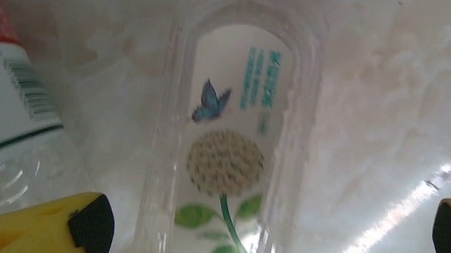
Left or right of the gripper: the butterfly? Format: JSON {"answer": "left"}
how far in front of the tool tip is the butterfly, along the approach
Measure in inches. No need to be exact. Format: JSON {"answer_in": 1}
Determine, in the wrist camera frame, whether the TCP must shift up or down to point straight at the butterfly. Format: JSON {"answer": "up"}
